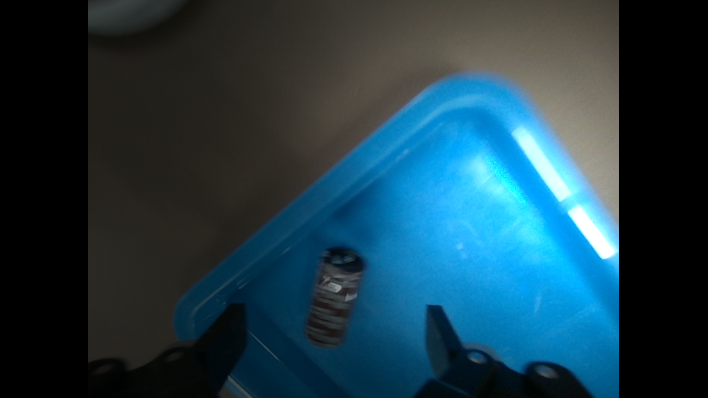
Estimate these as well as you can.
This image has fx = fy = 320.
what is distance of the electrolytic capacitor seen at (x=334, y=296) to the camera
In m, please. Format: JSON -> {"answer_m": 0.204}
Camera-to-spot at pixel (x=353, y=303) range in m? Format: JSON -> {"answer_m": 0.229}
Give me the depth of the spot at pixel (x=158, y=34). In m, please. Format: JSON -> {"answer_m": 0.188}
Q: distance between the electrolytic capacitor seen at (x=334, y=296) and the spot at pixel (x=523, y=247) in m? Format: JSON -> {"answer_m": 0.125}
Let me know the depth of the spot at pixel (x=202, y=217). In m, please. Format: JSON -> {"answer_m": 0.223}
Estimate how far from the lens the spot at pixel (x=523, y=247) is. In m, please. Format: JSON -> {"answer_m": 0.205}
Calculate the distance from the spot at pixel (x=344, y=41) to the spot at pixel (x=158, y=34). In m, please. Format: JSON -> {"answer_m": 0.110}
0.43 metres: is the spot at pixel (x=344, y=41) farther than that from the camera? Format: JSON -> {"answer": false}
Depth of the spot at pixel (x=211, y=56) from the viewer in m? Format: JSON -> {"answer_m": 0.190}
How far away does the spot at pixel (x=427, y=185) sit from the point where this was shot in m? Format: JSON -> {"answer_m": 0.199}
